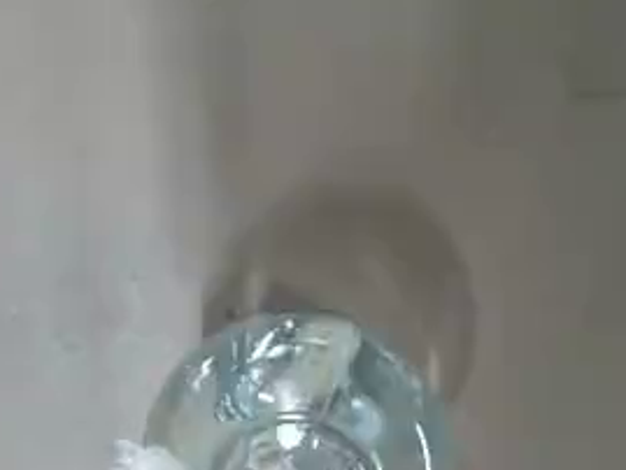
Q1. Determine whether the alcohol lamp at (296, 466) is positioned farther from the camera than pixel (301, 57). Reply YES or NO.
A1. NO

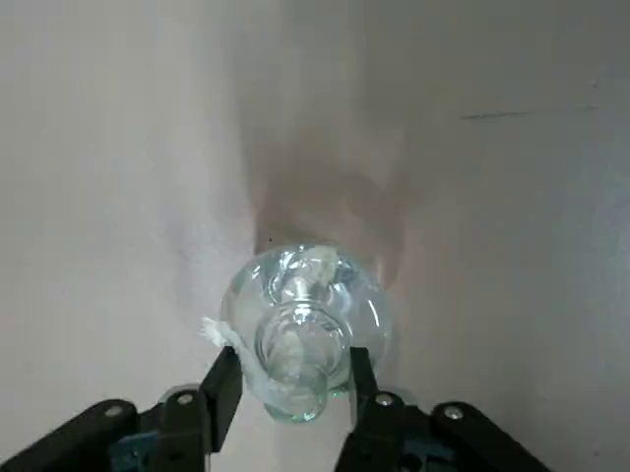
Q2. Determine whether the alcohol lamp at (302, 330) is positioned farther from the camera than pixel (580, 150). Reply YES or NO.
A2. NO

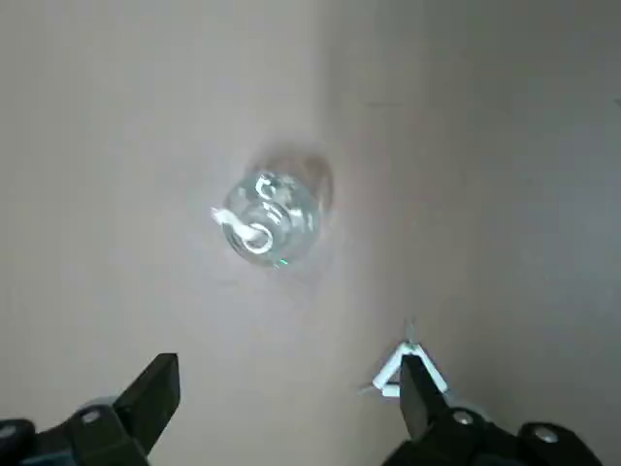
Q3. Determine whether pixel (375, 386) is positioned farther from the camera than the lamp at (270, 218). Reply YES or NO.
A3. YES

